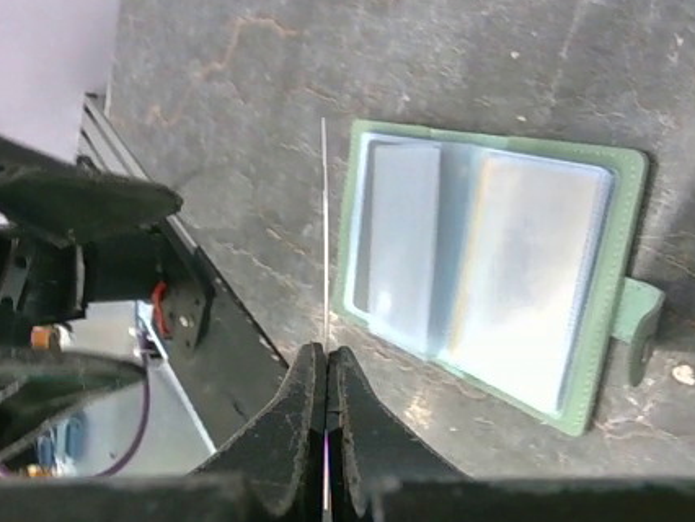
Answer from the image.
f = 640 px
Q1. At what distance from the camera does the surface at (121, 354) appear?
A1. 66.3 centimetres

Q2. what is the distance from camera to the surface at (82, 341) minus the distance to the surface at (369, 423)
A2. 67.4 centimetres

Q3. Pick the nearer of the surface at (501, 274) and the surface at (159, 90).
A3. the surface at (501, 274)

Q4. Which is nearer in depth, the surface at (28, 62) or the surface at (558, 462)?
A4. the surface at (558, 462)

Q5. Roughly how far is the surface at (558, 462) from the surface at (82, 341) in the actual scene?
A5. 66.2 centimetres

